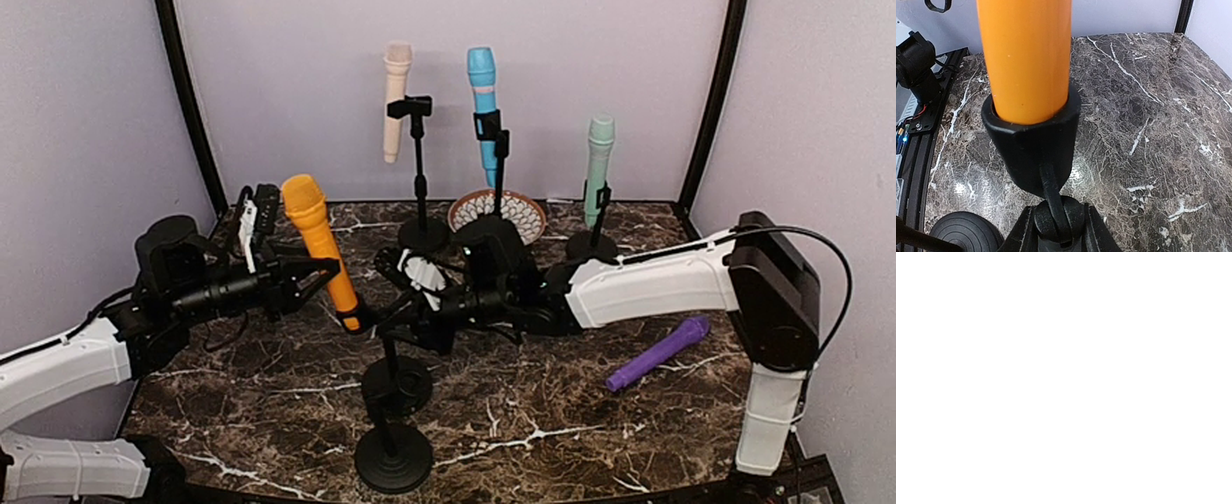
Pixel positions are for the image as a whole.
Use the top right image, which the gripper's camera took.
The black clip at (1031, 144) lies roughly 49 mm from the fingertips.
